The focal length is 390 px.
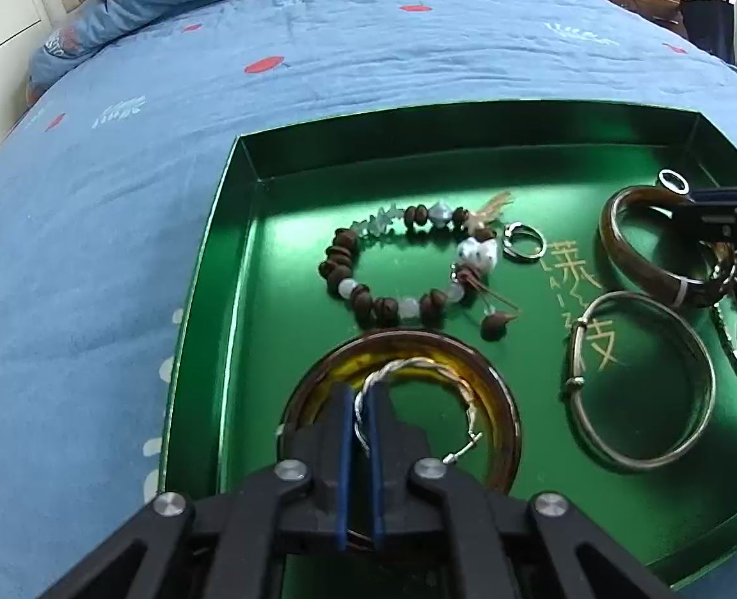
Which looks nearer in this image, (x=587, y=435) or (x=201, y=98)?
(x=587, y=435)

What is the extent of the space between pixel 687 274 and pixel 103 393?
0.280 meters

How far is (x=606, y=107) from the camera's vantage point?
0.177m

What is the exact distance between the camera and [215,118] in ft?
0.911

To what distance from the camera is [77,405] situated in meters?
0.145

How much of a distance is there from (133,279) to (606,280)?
0.766ft

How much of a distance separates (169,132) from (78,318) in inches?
7.24

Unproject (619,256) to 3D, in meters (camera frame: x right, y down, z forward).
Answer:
(0.108, -0.018, 0.143)

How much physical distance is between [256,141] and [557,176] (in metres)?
0.162

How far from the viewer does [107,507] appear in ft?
0.383

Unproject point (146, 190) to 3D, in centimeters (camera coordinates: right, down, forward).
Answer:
(-15.4, -7.5, 23.4)

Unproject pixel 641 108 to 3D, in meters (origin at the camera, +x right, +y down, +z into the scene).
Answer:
(0.167, -0.114, 0.175)

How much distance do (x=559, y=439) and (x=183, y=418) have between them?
0.404 ft

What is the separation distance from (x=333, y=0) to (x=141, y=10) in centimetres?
61.9

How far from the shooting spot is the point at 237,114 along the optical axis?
10.86 inches

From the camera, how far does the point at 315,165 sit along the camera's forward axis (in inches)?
8.09

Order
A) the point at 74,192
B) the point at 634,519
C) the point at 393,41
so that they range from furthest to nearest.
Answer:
the point at 393,41
the point at 74,192
the point at 634,519

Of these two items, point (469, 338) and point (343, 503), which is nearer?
point (343, 503)

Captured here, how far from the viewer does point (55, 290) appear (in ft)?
0.633

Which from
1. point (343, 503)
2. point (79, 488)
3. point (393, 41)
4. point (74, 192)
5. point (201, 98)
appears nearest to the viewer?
point (343, 503)

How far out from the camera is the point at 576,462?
4.36 inches

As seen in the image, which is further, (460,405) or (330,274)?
(330,274)

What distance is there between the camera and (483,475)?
11.3 centimetres
